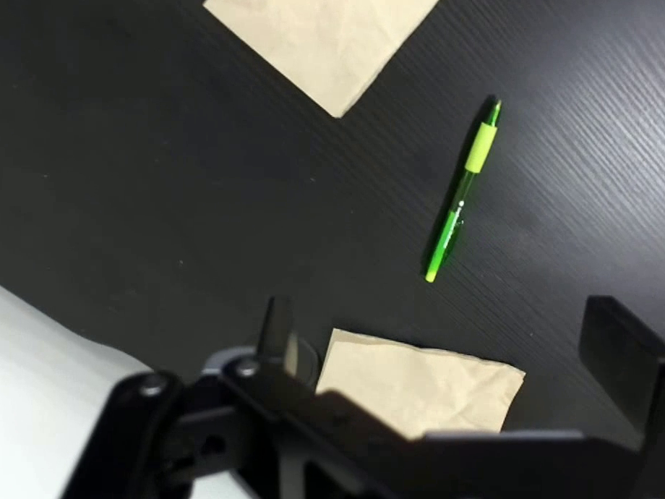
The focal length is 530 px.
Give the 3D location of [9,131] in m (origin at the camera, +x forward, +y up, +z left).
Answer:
(0.354, 0.078, 0.214)

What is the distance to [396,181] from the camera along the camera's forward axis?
1.207ft

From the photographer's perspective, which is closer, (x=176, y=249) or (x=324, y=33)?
(x=324, y=33)

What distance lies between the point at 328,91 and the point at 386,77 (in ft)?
0.123

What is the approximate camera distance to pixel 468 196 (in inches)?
14.67

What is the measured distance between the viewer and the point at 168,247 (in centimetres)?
39.2

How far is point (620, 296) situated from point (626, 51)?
18.4cm

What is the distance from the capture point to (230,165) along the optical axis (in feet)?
1.193

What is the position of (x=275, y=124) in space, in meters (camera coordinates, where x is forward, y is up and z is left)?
(0.350, 0.082, 0.038)

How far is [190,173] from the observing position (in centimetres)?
36.7

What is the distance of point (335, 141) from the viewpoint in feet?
1.165

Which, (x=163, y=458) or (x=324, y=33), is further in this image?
(x=324, y=33)

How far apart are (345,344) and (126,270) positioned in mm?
180

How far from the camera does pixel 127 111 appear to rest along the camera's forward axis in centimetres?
34.8

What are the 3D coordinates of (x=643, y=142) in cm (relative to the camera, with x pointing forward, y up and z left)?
(35.6, 7.2, -20.9)

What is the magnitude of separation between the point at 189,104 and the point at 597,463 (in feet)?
1.045

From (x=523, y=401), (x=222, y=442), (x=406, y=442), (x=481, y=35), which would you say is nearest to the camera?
(x=406, y=442)

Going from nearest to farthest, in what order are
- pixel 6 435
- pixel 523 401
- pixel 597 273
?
1. pixel 597 273
2. pixel 523 401
3. pixel 6 435

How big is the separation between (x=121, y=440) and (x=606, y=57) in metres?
0.352

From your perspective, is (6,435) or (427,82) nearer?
(427,82)

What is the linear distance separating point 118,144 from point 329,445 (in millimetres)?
325

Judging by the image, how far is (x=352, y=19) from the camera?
12.67 inches

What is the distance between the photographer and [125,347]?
1.427 ft
